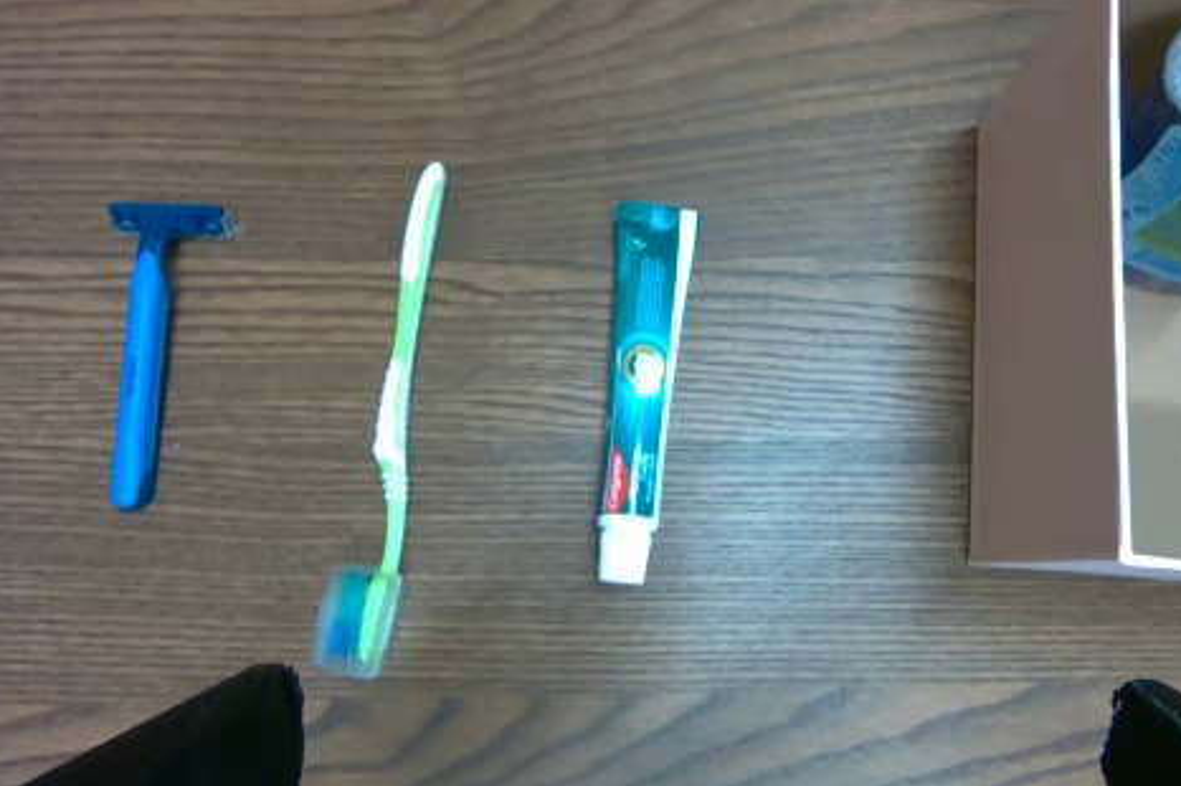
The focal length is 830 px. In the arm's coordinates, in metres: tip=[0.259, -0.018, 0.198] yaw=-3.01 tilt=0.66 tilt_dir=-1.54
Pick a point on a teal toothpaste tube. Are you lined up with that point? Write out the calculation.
Teal toothpaste tube: pixel (652, 226)
Where the gripper would land if it went straight down: (659, 625)
Error right in the image ≈ -0.006 m
Error up in the image ≈ 0.149 m
Image right, in the arm's axes = (cos(yaw), sin(yaw)) = (cos(-3.01), sin(-3.01)) = (-0.991, -0.131)
Image up, in the arm's axes = (-sin(yaw), cos(yaw)) = (0.131, -0.991)
Move = error right · image right + error up · image up = -0.006 · (-0.991, -0.131) + 0.149 · (0.131, -0.991) = (0.025, -0.147) m
Goal = tip + move = (0.259, -0.018) + (0.025, -0.147) = (0.284, -0.165) m
Length of the move = √(0.025² + (-0.147)²) = 0.149 m
Lined up (within 0.02 m)? 0.149 ≥ 0.02, so no
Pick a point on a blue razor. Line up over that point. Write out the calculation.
Blue razor: pixel (163, 224)
Where the gripper would land if it went straight down: (659, 625)
Error right in the image ≈ -0.187 m
Error up in the image ≈ 0.142 m
Image right, in the arm's axes = (cos(yaw), sin(yaw)) = (cos(-3.01), sin(-3.01)) = (-0.991, -0.131)
Image up, in the arm's axes = (-sin(yaw), cos(yaw)) = (0.131, -0.991)
Move = error right · image right + error up · image up = -0.187 · (-0.991, -0.131) + 0.142 · (0.131, -0.991) = (0.204, -0.116) m
Goal = tip + move = (0.259, -0.018) + (0.204, -0.116) = (0.463, -0.134) m
Length of the move = √(0.204² + (-0.116)²) = 0.235 m
Lined up before moving (within 0.02 m)? 0.235 ≥ 0.02, so no
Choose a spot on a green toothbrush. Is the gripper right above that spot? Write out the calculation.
Green toothbrush: pixel (366, 589)
Where the gripper would land if it went straight down: (659, 625)
Error right in the image ≈ -0.100 m
Error up in the image ≈ 0.011 m
Image right, in the arm's axes = (cos(yaw), sin(yaw)) = (cos(-3.01), sin(-3.01)) = (-0.991, -0.131)
Image up, in the arm's axes = (-sin(yaw), cos(yaw)) = (0.131, -0.991)
Move = error right · image right + error up · image up = -0.100 · (-0.991, -0.131) + 0.011 · (0.131, -0.991) = (0.101, 0.002) m
Goal = tip + move = (0.259, -0.018) + (0.101, 0.002) = (0.360, -0.016) m
Length of the move = √(0.101² + 0.002²) = 0.101 m
Lined up (within 0.02 m)? 0.101 ≥ 0.02, so no
